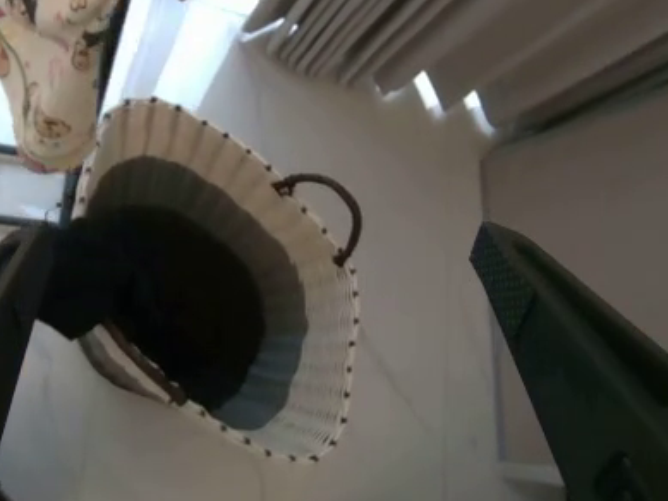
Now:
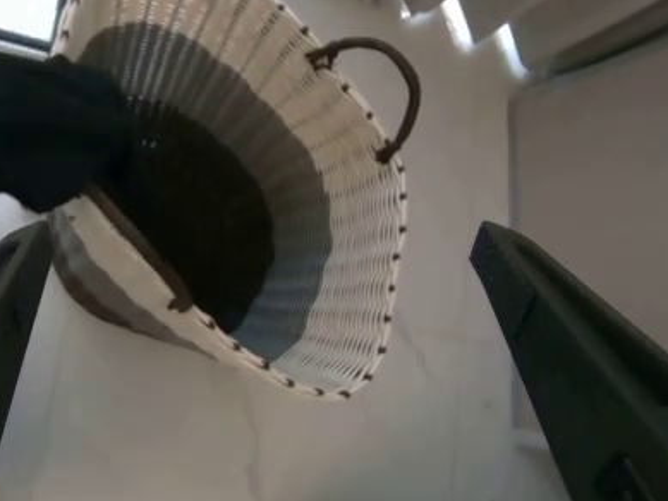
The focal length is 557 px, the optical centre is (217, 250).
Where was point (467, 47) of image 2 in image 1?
[438, 114]
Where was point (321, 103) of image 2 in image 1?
[288, 219]
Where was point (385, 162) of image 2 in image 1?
[340, 265]
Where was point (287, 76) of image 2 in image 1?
[260, 197]
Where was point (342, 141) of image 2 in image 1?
[307, 246]
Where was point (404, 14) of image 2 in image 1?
[377, 94]
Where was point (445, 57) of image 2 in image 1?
[417, 125]
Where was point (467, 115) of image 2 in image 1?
[440, 179]
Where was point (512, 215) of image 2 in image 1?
hidden
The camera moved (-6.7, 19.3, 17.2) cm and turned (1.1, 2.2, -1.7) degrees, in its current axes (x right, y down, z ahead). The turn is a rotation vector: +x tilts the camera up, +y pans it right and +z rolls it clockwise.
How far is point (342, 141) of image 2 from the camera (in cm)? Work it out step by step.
In image 1: (307, 246)
Lens distortion: small
Without the rotation = (307, 246) rotated by (-1.1, -2.2, 1.7) degrees = (285, 259)
Parallax in y = 259 - 141 = 118 px
Pixels from centre = 259 - 250 = 9 px
Depth = (focal length * move down - pixels from centre * move ahead) / parallax = (557 * 19.3 - 9 * 17.2) / 118 = (10750.1 - 154.8) / 118 = 10595.3 / 118 = 89.8 cm
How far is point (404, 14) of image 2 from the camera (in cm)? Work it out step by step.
In image 1: (377, 94)
Lens distortion: small
Without the rotation = (377, 94) rotated by (-1.1, -2.2, 1.7) degrees = (358, 111)
Parallax in y = 111 - 14 = 97 px
Pixels from centre = 111 - 250 = -139 px
Depth = (focal length * move down - pixels from centre * move ahead) / parallax = (557 * 19.3 - (-139) * 17.2) / 97 = (10750.1 - (-2390.8)) / 97 = 13140.9 / 97 = 135.5 cm
